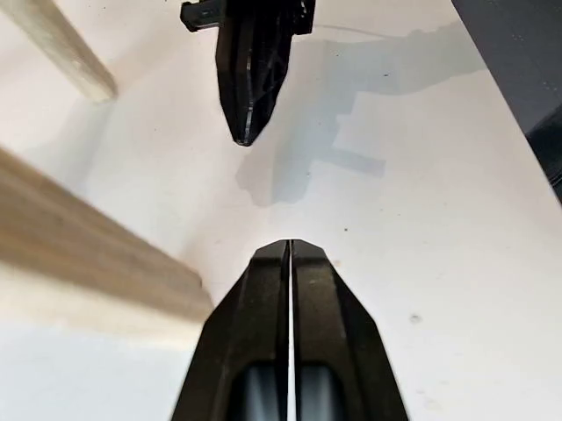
* **3D distance between the spot at (123, 87) and the spot at (409, 288) (inches):** 10
* **the spot at (463, 366) observed depth (inches):** 5
* **farther of the spot at (123, 87) and the spot at (409, 288):** spot at (123, 87)
* **camera depth of the table located at (421, 220) (inches):** 6
* **range the table located at (421, 220) to the spot at (317, 260) (inches):** 4
* **camera-to-spot at (444, 409) distance (inches):** 4
* **distance from camera to the spot at (317, 260) (inches):** 3
